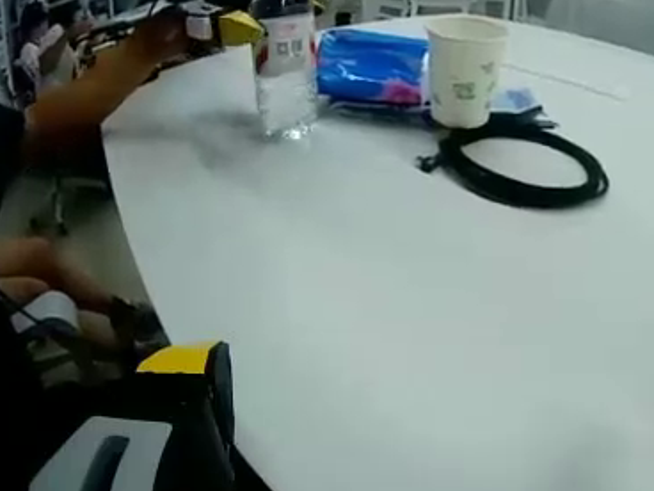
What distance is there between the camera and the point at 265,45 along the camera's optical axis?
11.61 inches

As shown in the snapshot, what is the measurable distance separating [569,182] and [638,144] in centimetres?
15.5

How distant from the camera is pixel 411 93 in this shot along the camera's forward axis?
1.088ft

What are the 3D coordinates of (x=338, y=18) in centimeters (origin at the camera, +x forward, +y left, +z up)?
(408.0, 0.1, 274.5)

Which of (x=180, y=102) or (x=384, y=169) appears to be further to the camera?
(x=180, y=102)

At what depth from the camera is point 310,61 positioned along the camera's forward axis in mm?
310

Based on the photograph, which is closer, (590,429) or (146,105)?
(590,429)

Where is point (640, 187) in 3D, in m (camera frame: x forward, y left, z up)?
(0.232, -0.256, 0.040)

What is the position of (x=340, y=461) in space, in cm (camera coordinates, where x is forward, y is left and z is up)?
(13.0, 0.1, -8.4)

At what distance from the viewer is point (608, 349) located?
140mm

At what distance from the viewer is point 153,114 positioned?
46.4 centimetres

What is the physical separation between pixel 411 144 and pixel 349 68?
4.36 inches

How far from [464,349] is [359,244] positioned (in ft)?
0.299

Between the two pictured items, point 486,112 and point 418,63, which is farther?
point 418,63

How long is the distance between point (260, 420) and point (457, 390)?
8.4 cm

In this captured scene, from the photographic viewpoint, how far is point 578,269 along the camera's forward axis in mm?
183

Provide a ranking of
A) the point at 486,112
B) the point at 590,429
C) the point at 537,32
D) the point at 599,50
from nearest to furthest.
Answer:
1. the point at 590,429
2. the point at 486,112
3. the point at 599,50
4. the point at 537,32

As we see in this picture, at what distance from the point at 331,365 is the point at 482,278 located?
0.094 meters

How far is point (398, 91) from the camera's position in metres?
0.334

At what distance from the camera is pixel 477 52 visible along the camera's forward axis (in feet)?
0.787

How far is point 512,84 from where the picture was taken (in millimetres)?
451

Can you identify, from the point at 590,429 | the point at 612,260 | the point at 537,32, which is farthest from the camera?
the point at 537,32

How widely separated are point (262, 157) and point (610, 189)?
0.979ft
